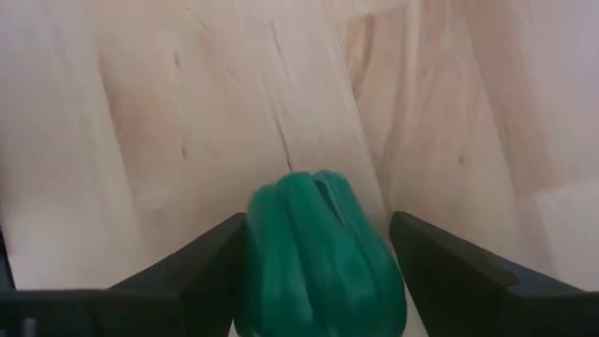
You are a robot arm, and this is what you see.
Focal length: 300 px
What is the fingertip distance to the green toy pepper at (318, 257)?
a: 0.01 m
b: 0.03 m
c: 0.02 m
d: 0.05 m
b
